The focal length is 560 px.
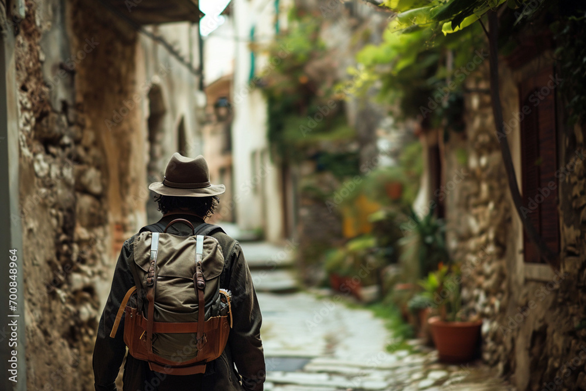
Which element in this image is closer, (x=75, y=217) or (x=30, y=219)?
(x=30, y=219)

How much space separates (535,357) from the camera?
4.16 m

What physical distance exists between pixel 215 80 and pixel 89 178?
19.2 meters

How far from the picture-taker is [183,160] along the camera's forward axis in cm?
249

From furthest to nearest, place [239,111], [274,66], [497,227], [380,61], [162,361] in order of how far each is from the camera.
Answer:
[239,111] > [274,66] > [380,61] > [497,227] > [162,361]

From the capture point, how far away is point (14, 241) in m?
3.08

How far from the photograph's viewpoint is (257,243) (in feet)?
58.2

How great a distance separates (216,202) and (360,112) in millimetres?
11263

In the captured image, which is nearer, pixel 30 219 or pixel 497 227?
pixel 30 219

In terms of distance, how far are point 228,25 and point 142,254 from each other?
64.8ft

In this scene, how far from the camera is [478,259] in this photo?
19.1 feet

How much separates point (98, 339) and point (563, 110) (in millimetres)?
3281

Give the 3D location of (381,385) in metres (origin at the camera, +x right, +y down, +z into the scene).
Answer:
(0.81, 1.75, 5.18)

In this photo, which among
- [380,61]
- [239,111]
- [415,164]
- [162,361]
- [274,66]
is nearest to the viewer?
[162,361]

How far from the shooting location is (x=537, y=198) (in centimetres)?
446

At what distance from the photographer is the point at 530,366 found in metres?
4.20

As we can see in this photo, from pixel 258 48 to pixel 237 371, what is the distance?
11.7 meters

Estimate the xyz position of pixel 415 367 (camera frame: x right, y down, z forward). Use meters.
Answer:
(1.24, 1.73, 5.64)

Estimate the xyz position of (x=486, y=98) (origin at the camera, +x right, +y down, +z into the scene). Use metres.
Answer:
(1.94, -0.98, 5.62)

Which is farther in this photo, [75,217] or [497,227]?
[497,227]

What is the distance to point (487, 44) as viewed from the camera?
5.11 metres

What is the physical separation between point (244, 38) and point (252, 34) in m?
0.38

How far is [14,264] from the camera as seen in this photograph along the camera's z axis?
3057 millimetres
